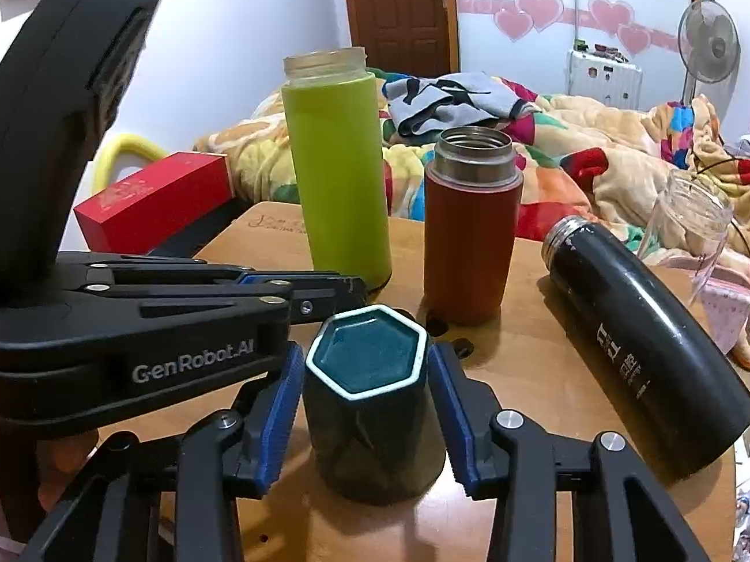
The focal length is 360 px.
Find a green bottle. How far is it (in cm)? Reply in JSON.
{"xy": [329, 91], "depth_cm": 19.0}
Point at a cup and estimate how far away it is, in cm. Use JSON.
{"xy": [374, 429], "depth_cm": 11.6}
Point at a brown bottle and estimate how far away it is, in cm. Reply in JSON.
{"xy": [473, 179], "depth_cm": 18.2}
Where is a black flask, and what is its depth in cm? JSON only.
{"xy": [652, 346], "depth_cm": 15.1}
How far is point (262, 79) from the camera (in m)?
1.793
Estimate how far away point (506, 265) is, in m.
0.221
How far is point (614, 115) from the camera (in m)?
0.759
